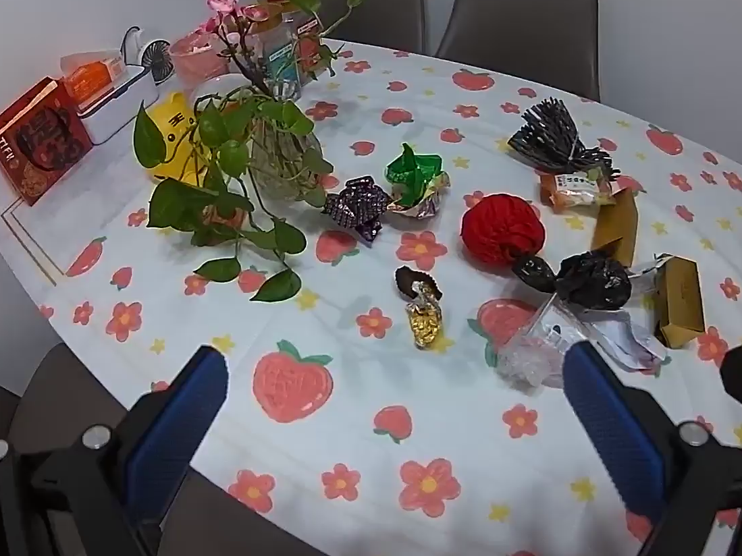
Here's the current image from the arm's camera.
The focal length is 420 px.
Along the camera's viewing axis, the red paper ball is 405 mm out.
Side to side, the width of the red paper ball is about 80 mm.
